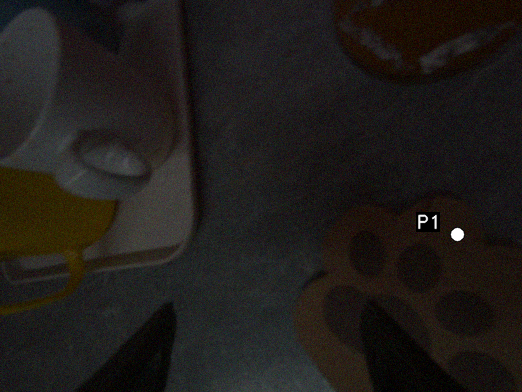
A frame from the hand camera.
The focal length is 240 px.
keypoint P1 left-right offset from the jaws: 105 millimetres to the right
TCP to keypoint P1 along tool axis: 39 millimetres
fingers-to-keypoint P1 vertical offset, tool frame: 8 millimetres up
